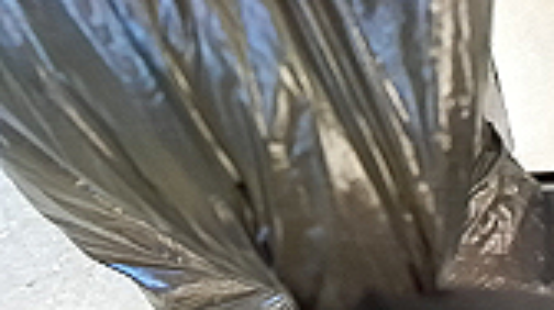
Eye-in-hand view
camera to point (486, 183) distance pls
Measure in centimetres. Roughly 13.0 cm
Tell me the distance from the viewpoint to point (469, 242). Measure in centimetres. Roughly 12.8 cm
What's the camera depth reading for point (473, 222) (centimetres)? Roughly 12.8 cm
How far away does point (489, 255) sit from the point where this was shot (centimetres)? Roughly 13.0 cm
